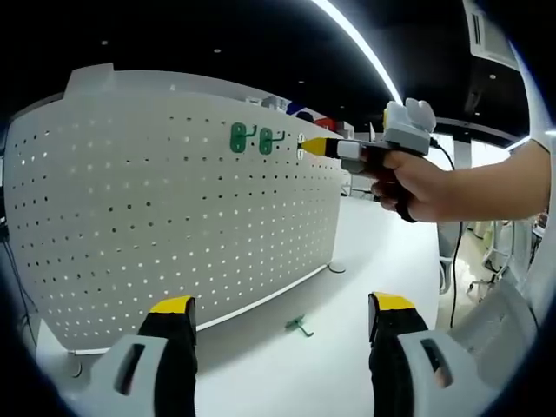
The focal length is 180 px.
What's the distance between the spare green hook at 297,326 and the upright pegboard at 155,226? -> 28.8 cm
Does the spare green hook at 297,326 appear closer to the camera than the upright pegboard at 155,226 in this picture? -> no
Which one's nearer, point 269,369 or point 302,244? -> point 269,369
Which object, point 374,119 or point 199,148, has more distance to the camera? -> point 374,119
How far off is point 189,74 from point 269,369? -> 322.5 cm
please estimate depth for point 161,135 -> 17.3 cm
